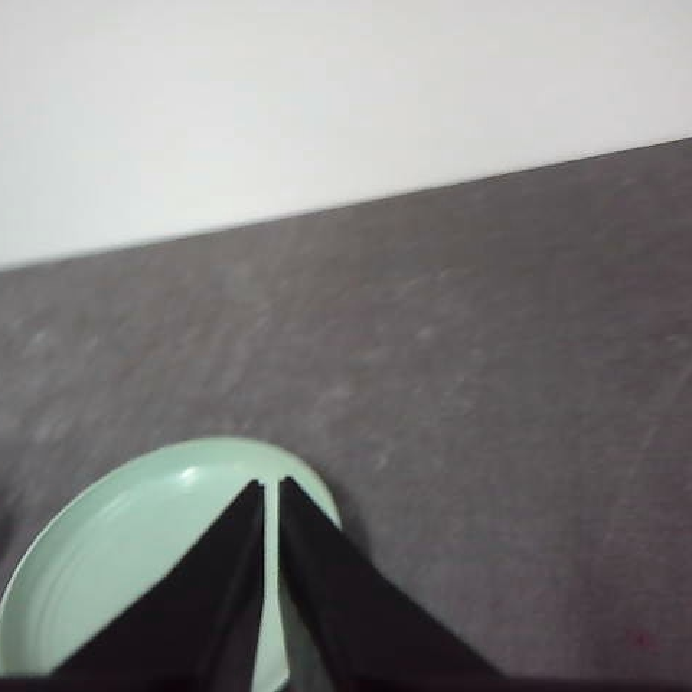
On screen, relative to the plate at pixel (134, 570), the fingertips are higher.
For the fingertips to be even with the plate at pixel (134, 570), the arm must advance 21.8 cm.
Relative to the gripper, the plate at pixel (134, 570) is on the left.
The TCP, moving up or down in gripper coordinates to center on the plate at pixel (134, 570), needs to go 20.1 cm down.
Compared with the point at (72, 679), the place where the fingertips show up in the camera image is higher.
